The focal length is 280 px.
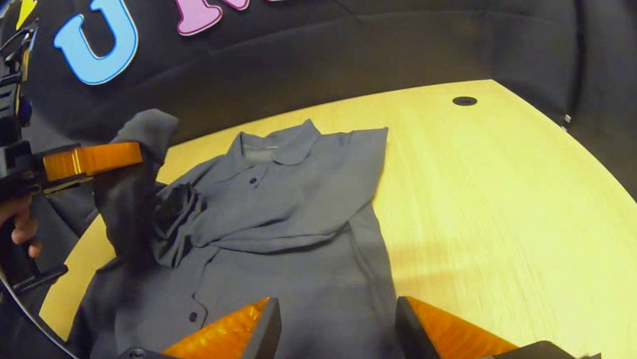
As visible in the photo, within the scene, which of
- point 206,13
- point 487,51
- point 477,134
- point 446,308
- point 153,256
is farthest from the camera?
point 487,51

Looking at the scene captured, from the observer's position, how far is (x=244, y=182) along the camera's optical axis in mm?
463

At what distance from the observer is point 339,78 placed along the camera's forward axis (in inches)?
23.53

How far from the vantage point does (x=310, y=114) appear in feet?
2.061

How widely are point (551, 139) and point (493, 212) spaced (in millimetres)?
238

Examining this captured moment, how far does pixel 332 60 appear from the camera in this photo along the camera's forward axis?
0.559m

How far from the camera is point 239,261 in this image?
30.5cm

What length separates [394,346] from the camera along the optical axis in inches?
6.57

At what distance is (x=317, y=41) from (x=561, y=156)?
1.747 ft

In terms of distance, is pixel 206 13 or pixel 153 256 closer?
pixel 153 256

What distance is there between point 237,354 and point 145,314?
28.8 centimetres

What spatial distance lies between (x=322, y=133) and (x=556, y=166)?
430 mm

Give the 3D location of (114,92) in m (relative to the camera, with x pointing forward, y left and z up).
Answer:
(0.553, 0.576, 0.282)

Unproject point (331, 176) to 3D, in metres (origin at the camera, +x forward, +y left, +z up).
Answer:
(0.326, -0.016, 0.003)

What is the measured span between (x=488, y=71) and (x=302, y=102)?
0.498 metres

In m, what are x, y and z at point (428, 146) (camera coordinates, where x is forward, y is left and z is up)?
(0.397, -0.173, 0.060)

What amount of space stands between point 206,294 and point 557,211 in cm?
42.6

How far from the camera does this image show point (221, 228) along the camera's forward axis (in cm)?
34.3

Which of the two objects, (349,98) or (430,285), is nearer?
(430,285)

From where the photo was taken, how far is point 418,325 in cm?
10.2

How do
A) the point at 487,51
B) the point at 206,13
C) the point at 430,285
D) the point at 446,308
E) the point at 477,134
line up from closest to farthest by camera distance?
the point at 446,308 < the point at 430,285 < the point at 477,134 < the point at 206,13 < the point at 487,51

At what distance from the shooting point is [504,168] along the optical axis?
0.999ft

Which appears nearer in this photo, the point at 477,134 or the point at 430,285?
the point at 430,285
